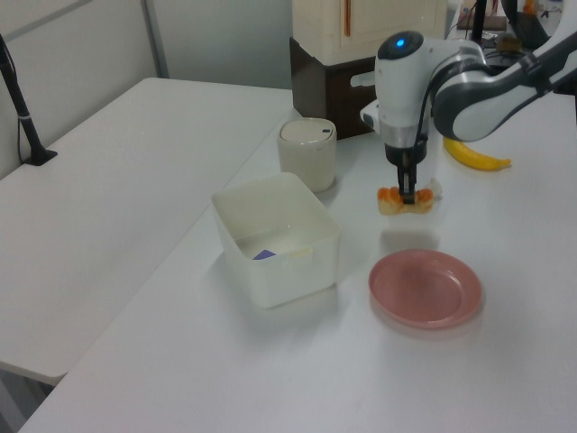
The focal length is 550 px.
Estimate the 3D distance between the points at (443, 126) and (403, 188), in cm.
20.2
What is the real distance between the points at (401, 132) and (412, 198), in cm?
20.8
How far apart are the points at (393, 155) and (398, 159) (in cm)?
1.2
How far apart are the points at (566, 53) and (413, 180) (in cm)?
36.3
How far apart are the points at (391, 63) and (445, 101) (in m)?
0.10
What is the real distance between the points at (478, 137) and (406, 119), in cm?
12.9
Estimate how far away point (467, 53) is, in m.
0.84
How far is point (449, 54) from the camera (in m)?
0.84
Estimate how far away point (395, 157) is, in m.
0.98
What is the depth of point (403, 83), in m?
0.85
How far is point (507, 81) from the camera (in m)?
0.77
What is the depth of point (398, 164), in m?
0.99
